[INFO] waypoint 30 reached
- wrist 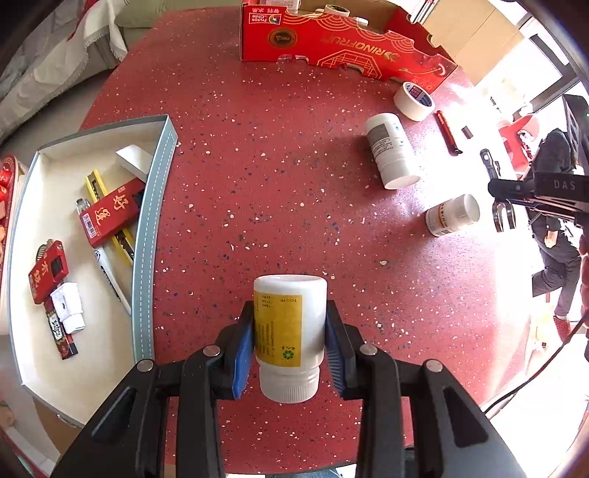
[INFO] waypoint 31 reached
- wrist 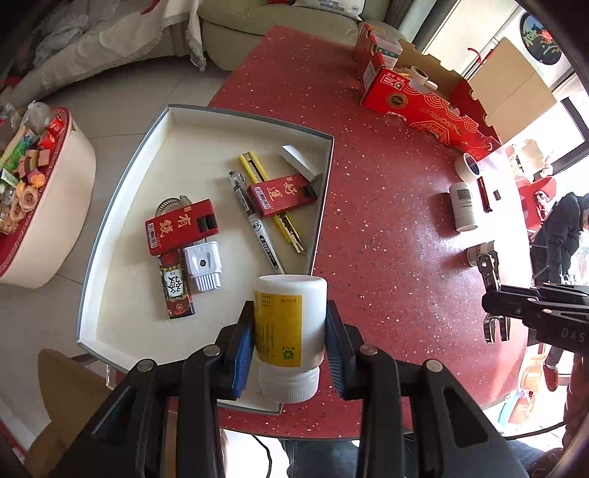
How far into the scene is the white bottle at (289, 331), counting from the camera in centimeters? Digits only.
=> 9.0
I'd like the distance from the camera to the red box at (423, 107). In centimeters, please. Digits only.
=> 25.6
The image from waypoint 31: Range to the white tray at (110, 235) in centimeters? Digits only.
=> 17.9
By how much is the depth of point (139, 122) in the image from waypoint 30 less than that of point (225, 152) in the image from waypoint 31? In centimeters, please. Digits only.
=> 9.0
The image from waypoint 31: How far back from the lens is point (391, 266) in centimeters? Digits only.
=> 24.2
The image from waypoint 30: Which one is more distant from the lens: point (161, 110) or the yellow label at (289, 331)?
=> point (161, 110)
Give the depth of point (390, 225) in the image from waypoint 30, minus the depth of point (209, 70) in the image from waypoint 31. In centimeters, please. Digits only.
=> -74.8
